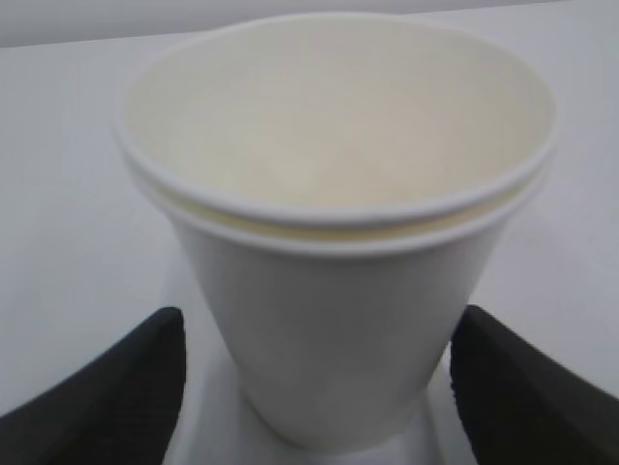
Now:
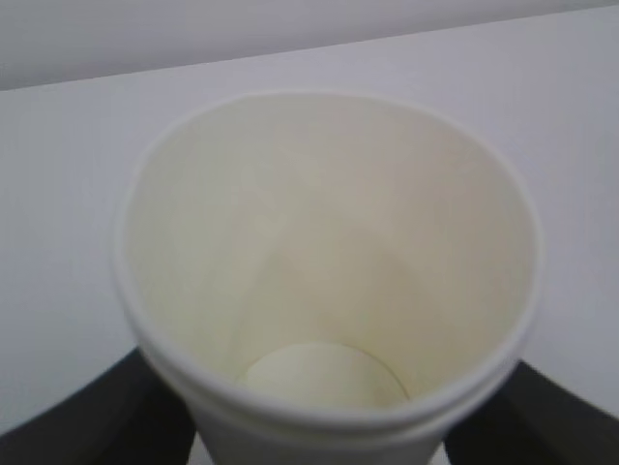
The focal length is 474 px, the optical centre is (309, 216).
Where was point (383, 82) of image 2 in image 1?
[522, 49]
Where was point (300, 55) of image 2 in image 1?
[432, 19]
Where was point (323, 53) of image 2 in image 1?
[456, 18]
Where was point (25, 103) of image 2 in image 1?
[175, 47]
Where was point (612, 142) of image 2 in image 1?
out of view
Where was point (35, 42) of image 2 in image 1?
out of view
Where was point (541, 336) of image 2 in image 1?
out of view
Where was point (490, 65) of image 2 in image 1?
out of view
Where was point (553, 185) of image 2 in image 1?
out of view
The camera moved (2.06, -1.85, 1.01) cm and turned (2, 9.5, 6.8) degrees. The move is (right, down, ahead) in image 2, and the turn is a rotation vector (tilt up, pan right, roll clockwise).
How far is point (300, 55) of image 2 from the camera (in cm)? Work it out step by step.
In image 1: (432, 19)
Lens distortion: small
Without the rotation = (432, 19) rotated by (-2, -9.5, -6.8) degrees = (328, 35)
Parallax in x = 328 - 300 = 28 px
Pixels from centre = 328 - 309 = 19 px
Depth = (focal length * move right - pixels from centre * move ahead) / parallax = (474 * 2.06 - 19 * 1.01) / 28 = (976.44 - 19.19) / 28 = 957.25 / 28 = 34.2 cm
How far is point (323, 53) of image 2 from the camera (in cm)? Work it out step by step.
In image 1: (456, 18)
Lens distortion: small
Without the rotation = (456, 18) rotated by (-2, -9.5, -6.8) degrees = (350, 32)
Parallax in x = 350 - 323 = 27 px
Pixels from centre = 350 - 309 = 41 px
Depth = (focal length * move right - pixels from centre * move ahead) / parallax = (474 * 2.06 - 41 * 1.01) / 27 = (976.44 - 41.41) / 27 = 935.03 / 27 = 34.6 cm
